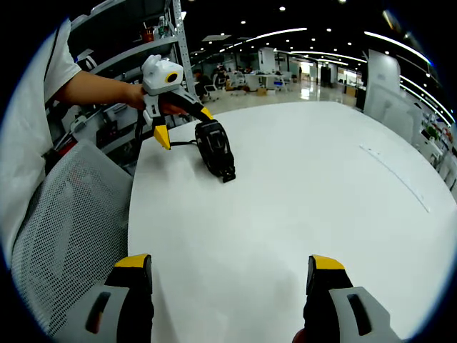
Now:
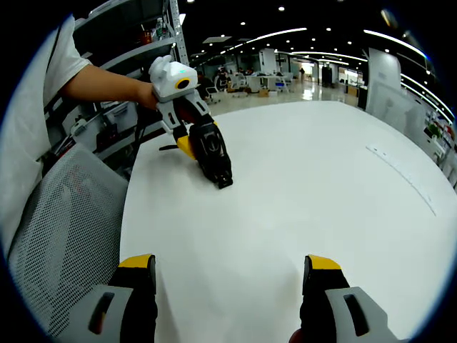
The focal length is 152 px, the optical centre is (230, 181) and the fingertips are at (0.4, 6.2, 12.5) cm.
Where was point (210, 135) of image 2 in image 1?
[215, 133]
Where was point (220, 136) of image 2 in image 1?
[224, 134]
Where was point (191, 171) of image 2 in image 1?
[196, 166]
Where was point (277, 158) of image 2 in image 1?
[276, 156]
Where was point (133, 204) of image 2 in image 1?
[140, 198]
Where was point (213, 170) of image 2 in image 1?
[217, 166]
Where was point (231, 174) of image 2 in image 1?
[234, 170]
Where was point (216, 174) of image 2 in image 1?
[220, 169]
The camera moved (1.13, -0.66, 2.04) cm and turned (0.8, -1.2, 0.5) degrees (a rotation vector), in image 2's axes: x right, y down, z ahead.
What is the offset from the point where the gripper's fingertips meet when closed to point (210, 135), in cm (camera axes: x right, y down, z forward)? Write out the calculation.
Same point in image 1: (215, 133)
Lens distortion: small
Without the rotation = (215, 133) rotated by (-0.8, 1.2, -0.5) degrees = (218, 136)
Disparity in x = 218 − 210 = 8 px, too small to triangulate
Depth by eye ≈ 23.1 cm
Right of the camera ≈ -3.3 cm
Down from the camera ≈ -7.2 cm
From the fingertips = (right, down, depth) − fingertips = (-3.3, -7.2, 23.1) − (0.4, 6.2, 12.5) = (-3.7, -13.4, 10.6) cm
If I closed now, would that point be between the fingertips? no
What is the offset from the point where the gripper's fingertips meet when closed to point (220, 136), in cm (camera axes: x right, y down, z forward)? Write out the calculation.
Same point in image 1: (224, 134)
Lens distortion: small
Without the rotation = (224, 134) rotated by (-0.8, 1.2, -0.5) degrees = (227, 136)
Disparity in x = 227 − 220 = 7 px, too small to triangulate
Depth by eye ≈ 23.8 cm
Right of the camera ≈ -1.7 cm
Down from the camera ≈ -7.3 cm
From the fingertips = (right, down, depth) − fingertips = (-1.7, -7.3, 23.8) − (0.4, 6.2, 12.5) = (-2.1, -13.5, 11.3) cm
If I closed now, would that point be between the fingertips? no
